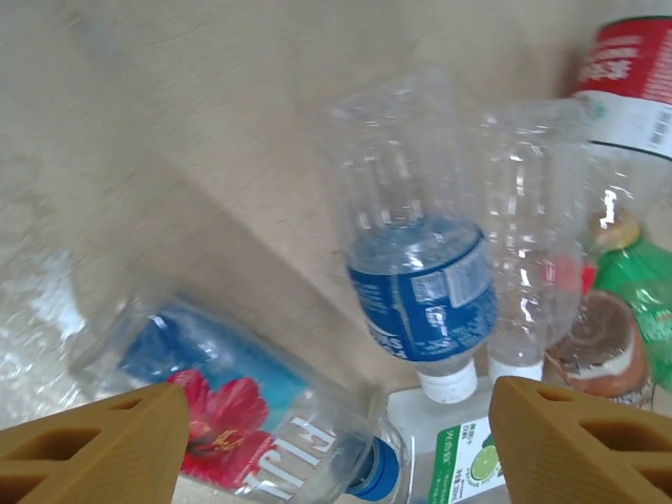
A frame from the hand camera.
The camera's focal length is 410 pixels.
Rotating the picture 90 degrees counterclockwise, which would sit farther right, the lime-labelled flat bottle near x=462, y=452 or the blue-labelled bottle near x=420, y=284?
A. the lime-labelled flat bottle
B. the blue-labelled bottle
A.
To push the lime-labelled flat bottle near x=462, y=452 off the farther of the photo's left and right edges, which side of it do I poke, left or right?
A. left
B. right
B.
